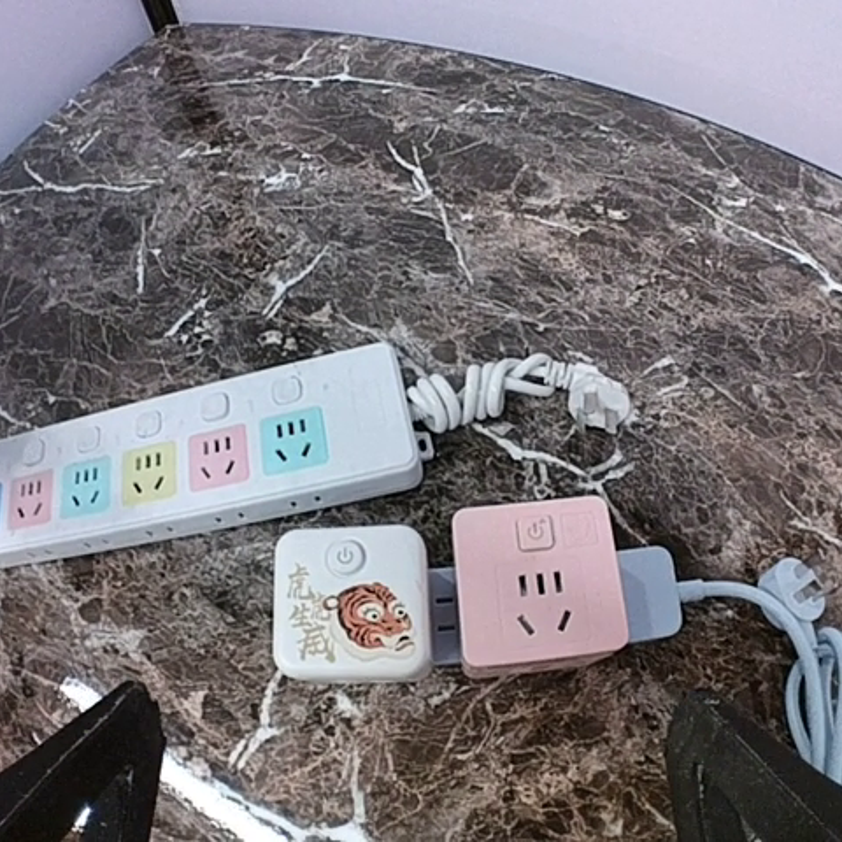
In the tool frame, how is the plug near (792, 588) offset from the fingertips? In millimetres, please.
182 right; 91 down; 126 forward
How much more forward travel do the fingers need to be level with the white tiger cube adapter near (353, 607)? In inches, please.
3.8
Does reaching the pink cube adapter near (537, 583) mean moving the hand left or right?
right
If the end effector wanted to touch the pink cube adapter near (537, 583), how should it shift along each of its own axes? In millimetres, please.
43 right; 53 down; 100 forward
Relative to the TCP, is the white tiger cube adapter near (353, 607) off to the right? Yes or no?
No
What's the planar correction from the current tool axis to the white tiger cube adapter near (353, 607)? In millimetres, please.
23 left; 61 down
